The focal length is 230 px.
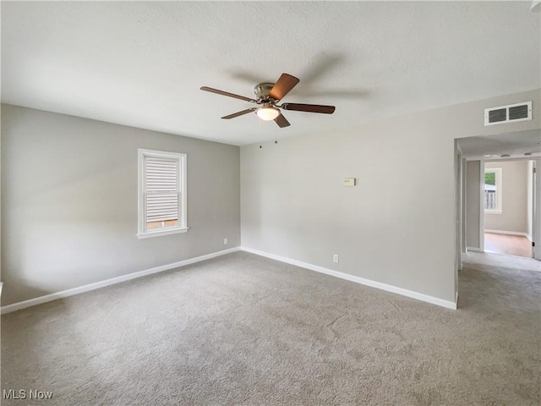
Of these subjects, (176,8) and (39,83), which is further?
(39,83)

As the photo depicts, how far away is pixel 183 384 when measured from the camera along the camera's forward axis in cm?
174

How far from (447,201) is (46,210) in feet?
17.0

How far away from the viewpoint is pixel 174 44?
5.46ft

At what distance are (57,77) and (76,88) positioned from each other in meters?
0.22

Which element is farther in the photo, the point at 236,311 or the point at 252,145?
the point at 252,145

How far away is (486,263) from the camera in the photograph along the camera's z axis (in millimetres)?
4473

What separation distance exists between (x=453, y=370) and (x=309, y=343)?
45.7 inches

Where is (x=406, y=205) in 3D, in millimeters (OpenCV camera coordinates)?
(1887, 41, 3168)

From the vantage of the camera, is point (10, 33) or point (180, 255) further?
point (180, 255)

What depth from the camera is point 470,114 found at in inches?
106

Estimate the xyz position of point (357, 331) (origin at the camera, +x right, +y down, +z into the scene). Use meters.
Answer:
(0.91, 1.34, 2.37)

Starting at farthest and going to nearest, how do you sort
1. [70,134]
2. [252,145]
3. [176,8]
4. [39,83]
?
[252,145] > [70,134] > [39,83] > [176,8]

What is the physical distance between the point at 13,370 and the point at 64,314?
0.95 m

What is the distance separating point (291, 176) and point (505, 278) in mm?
3912

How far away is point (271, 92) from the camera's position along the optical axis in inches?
77.1

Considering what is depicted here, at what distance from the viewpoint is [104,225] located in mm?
3492

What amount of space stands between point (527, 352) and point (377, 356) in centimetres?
135

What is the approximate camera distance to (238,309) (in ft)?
9.32

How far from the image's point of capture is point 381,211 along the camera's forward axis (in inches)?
133

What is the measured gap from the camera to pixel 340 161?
3795 millimetres

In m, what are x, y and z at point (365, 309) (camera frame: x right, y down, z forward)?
(1.18, 1.32, 2.83)

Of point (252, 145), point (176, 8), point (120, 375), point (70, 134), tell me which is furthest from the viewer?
point (252, 145)
